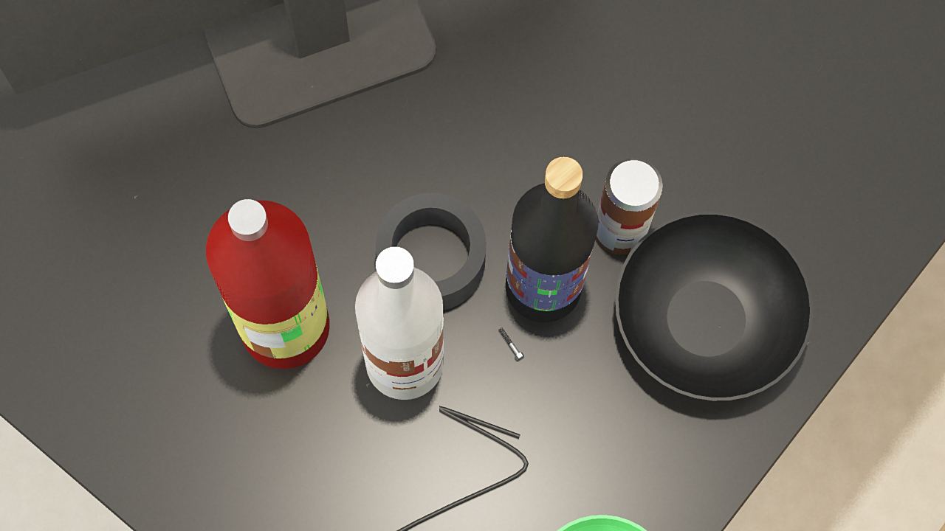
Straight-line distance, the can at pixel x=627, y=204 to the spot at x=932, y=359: 1.2 meters.
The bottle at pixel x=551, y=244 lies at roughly 1.4 meters from the camera.
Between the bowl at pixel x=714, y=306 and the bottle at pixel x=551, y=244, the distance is 0.3 meters.
